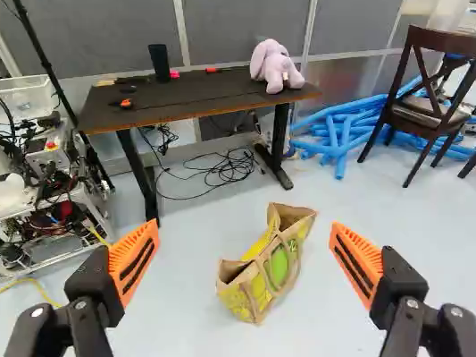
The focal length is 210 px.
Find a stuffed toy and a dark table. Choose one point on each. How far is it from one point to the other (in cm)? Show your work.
Stuffed toy: at (274, 67), depth ~ 98.3 cm
Dark table: at (187, 103), depth ~ 91.4 cm
Gap across the image ~ 42.8 cm
Depth gap = 98.3 - 91.4 = 6.9 cm
Straight-line distance = sqrt(gap across the image**2 + depth gap**2) = sqrt(42.8**2 + 6.9**2) = 43.4 cm
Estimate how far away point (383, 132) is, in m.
1.864
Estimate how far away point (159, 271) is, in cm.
101.3
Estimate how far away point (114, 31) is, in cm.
105.0
